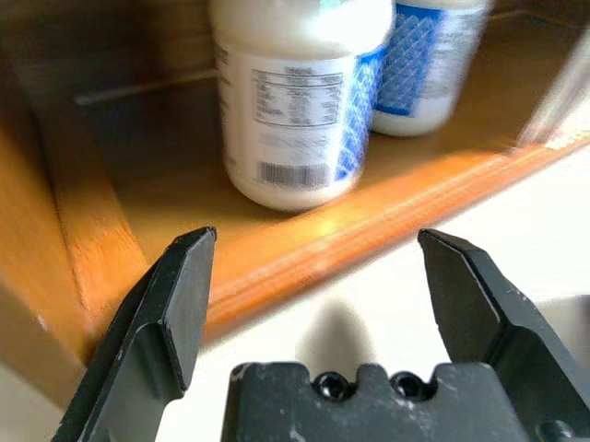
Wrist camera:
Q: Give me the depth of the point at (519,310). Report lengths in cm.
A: 7.2
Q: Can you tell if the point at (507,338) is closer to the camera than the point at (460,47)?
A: yep
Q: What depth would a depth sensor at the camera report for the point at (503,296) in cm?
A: 7.6
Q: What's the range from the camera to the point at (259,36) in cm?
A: 10.8
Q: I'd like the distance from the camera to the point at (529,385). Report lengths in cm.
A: 6.8
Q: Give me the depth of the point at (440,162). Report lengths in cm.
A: 17.6
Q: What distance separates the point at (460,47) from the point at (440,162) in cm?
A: 5.4
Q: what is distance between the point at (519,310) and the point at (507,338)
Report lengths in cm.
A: 0.6
